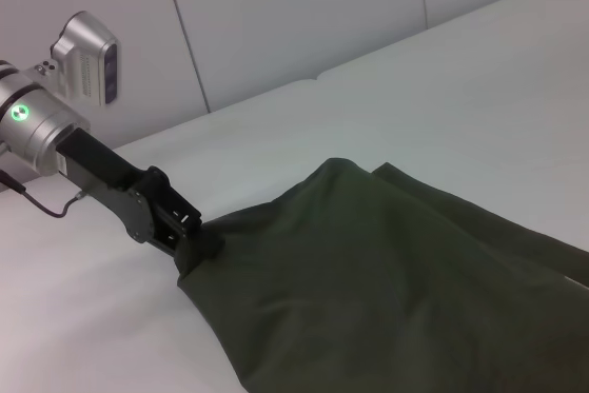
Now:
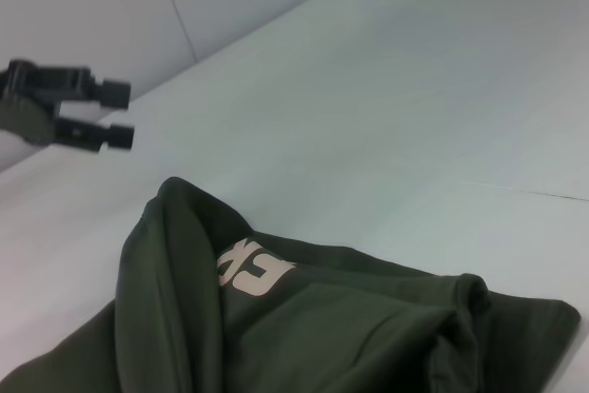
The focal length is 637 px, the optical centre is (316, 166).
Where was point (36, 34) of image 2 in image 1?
out of view
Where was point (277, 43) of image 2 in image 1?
[518, 24]
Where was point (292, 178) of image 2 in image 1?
[522, 192]
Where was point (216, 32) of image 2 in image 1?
out of view
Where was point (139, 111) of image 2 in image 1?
[362, 72]
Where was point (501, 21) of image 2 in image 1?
out of view
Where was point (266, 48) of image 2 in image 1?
[504, 27]
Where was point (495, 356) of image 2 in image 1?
out of view
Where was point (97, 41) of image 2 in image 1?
out of view
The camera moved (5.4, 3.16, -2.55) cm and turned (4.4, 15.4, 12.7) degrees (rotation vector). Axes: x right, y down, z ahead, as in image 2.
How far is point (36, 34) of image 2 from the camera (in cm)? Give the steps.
Match in image 1: out of view, so can't triangulate
Depth: about 88.6 cm
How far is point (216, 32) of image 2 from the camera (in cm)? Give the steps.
Match in image 1: out of view, so can't triangulate
Depth: about 109.7 cm
